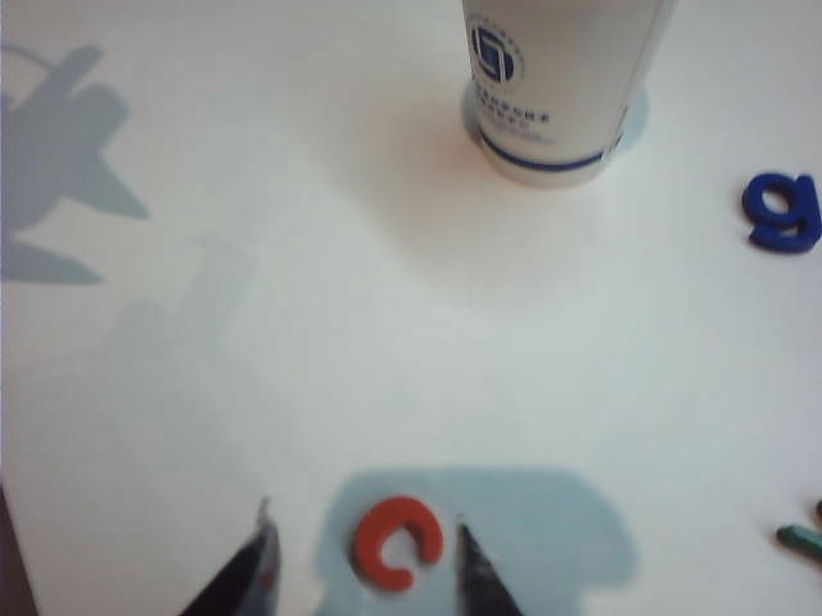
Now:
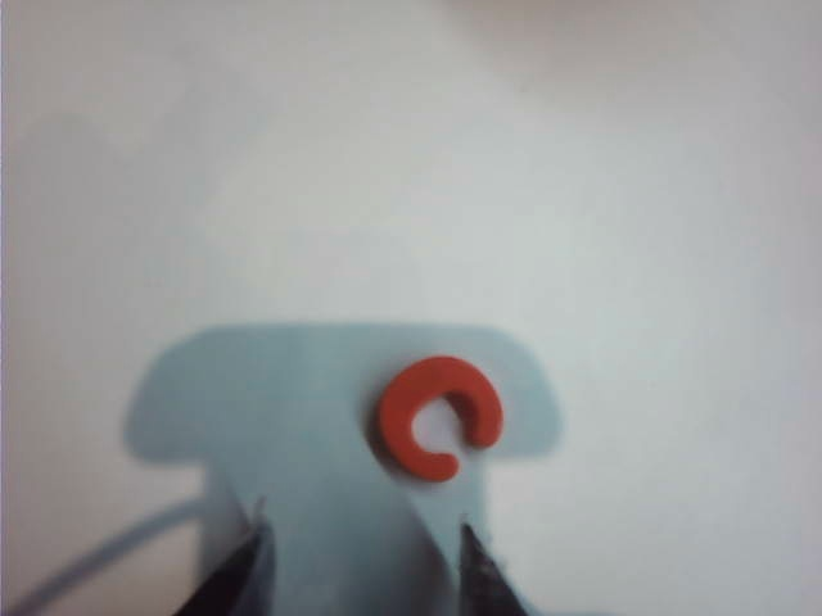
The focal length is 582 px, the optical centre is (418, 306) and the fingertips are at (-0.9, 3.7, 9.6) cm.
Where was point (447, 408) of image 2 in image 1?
[407, 535]
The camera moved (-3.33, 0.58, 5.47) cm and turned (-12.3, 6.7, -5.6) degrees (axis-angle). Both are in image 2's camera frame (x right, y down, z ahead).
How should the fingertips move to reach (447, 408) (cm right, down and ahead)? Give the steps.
Match in image 1: (407, 535)
Lens distortion: small
Corrected for the turn = (407, 535) rotated by (12.3, -6.7, 5.6) degrees = (325, 396)
Parallax in x = 325 - 447 = -122 px
Pixels from centre = 325 - 418 = -93 px
Depth = (focal length * move right - pixels from centre * move ahead) / parallax = (582 * (-3.33) - (-93) * 5.47) / (-122) = (-1938.06 - (-508.71)) / (-122) = -1429.35 / (-122) = 11.7 cm
Right of the camera = (x - centre x) * depth / focal length = (447 - 418) * 11.7 / 582 = 0.6 cm
Down from the camera = (y - centre y) * depth / focal length = (408 - 306) * 11.7 / 582 = 2.1 cm
Offset = (right, down, depth) - fingertips = (0.6, 2.1, 11.7) - (-0.9, 3.7, 9.6) = (1.5, -1.6, 2.1) cm
Is that point where the fingertips would close? no
